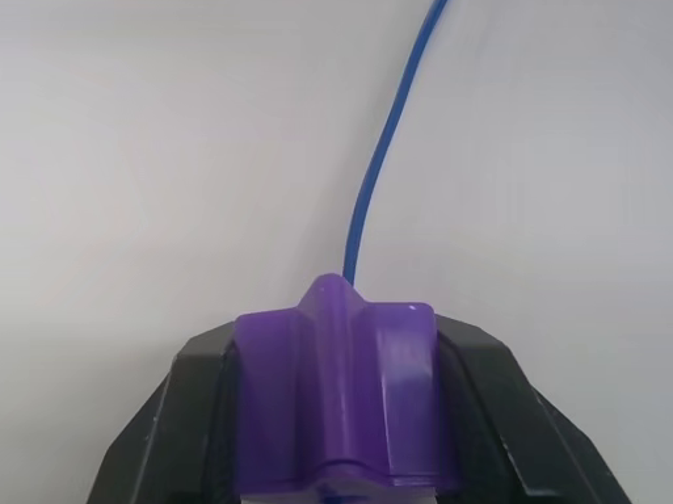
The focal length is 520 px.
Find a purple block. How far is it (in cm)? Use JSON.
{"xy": [341, 412], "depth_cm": 6.9}
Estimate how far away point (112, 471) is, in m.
0.064
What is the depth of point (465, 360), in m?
0.073
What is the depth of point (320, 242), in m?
0.120
